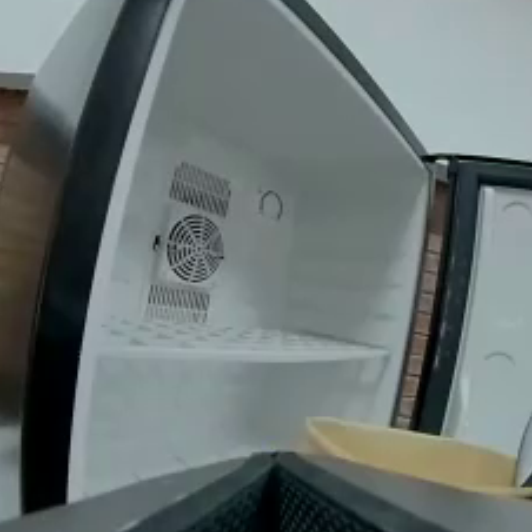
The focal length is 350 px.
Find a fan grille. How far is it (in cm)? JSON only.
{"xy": [196, 248], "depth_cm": 41.6}
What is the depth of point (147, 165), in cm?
37.0
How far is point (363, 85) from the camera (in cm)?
28.7
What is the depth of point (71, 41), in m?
0.216
